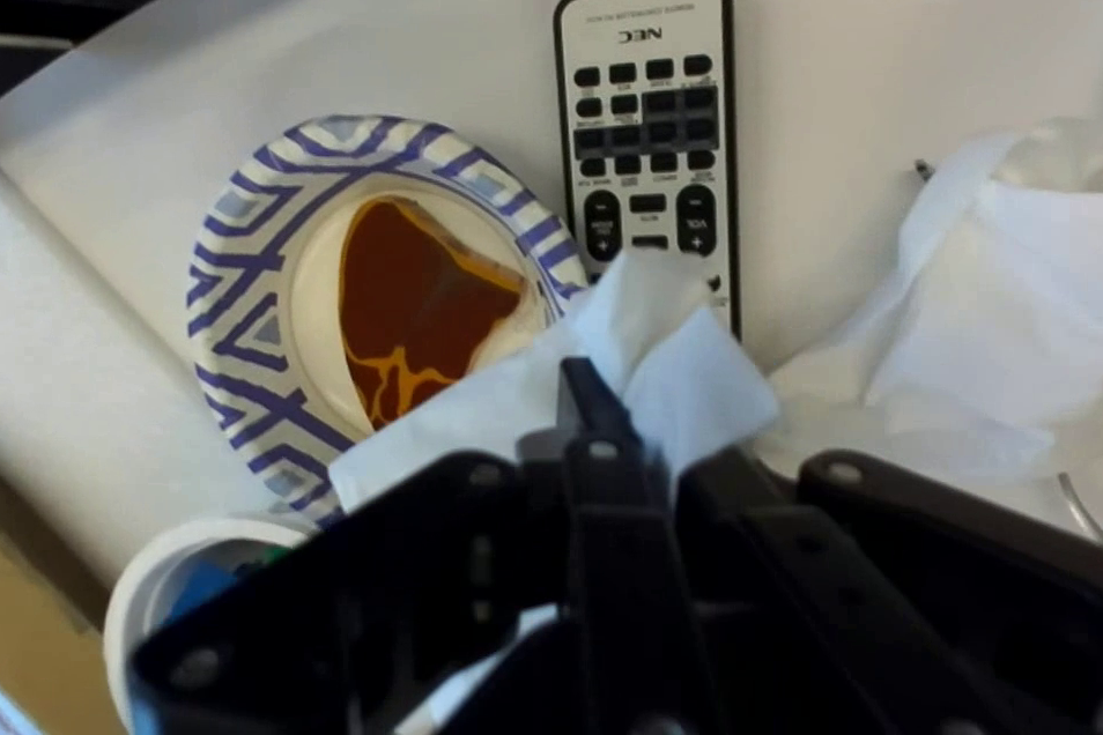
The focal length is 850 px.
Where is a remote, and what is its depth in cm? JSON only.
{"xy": [643, 26], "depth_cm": 24.9}
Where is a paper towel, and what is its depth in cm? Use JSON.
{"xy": [31, 357], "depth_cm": 35.5}
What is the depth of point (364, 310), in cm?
28.2
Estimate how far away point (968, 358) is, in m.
0.227
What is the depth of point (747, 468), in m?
0.123
